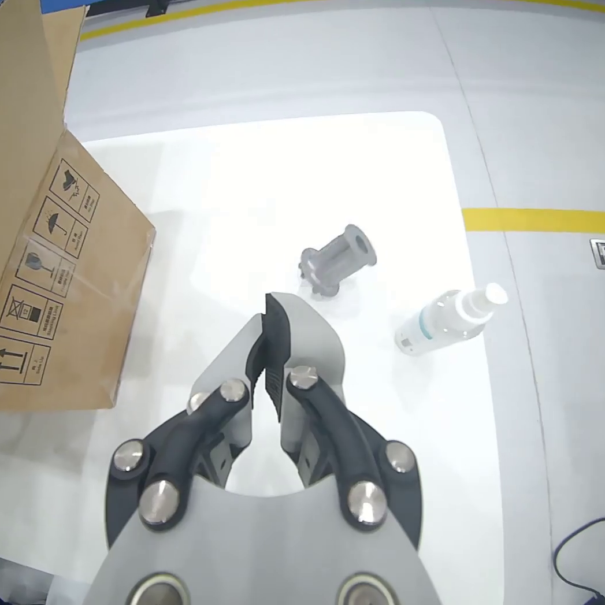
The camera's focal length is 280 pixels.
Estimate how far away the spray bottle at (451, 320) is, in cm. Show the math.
Real span ≈ 3.8 cm
Edge pixels: (443, 293), (458, 342)
Span in the image = √((458 - 443)² + (342 - 293)²) = 51 px
Depth = focal length · real span / span in the image = 280 · 3.8 / 51 = 20.9 cm
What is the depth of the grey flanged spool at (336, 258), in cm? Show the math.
Real span ≈ 7.4 cm
Edge pixels: (308, 281), (366, 236)
Span in the image = √((366 - 308)² + (281 - 236)²) = 73 px
Depth = focal length · real span / span in the image = 280 · 7.4 / 73 = 28.4 cm
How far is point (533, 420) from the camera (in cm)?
77.5
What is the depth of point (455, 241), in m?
0.317
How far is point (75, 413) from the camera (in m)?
0.330
